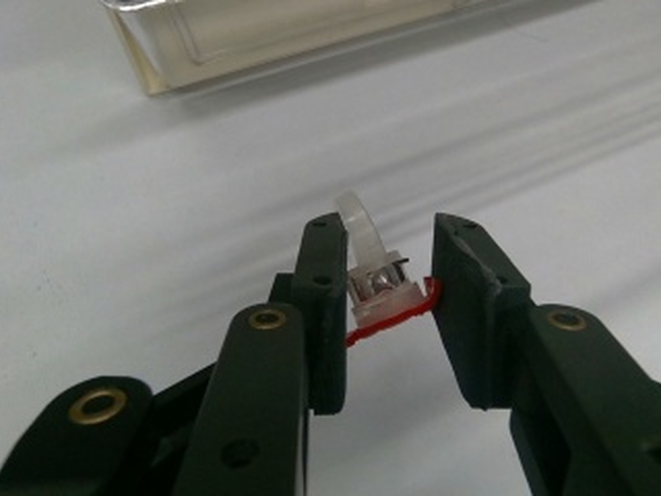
How far into the scene is the spot at x=505, y=383, counting from the camera? Roughly 8.1 cm.
Estimate the distance between the camera and the spot at x=217, y=271. Roughly 15.7 cm.
Along the viewing direction, how far away is the spot at x=205, y=180? Roughly 16.7 cm.
The white table at x=77, y=207 — depth? Roughly 16.3 cm.
Which is farther away in this picture, the spot at x=155, y=383 or the spot at x=312, y=52? The spot at x=312, y=52.
Estimate the camera's range to the spot at x=279, y=205. Roughly 16.5 cm.
Please give distance of the spot at x=505, y=383 from the white table at x=77, y=207. Roughly 15.2 cm.
